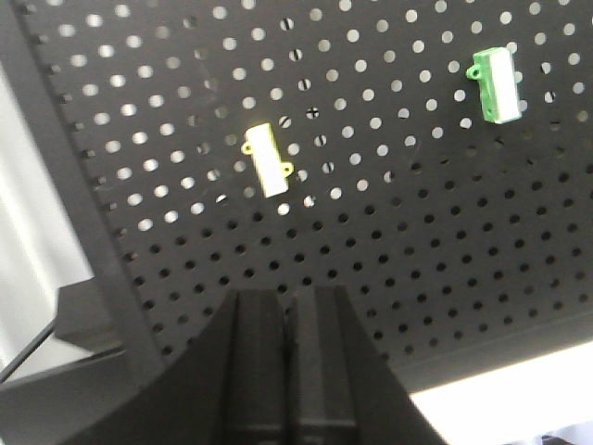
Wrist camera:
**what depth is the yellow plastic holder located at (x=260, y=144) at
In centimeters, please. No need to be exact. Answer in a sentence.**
The yellow plastic holder located at (x=260, y=144) lies at roughly 24 cm from the camera.

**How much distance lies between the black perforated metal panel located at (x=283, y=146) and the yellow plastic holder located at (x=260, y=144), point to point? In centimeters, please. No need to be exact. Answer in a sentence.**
The 3D distance between the black perforated metal panel located at (x=283, y=146) and the yellow plastic holder located at (x=260, y=144) comes to 2 cm.

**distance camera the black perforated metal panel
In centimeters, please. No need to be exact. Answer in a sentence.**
Measured from the camera, the black perforated metal panel is 25 cm away.

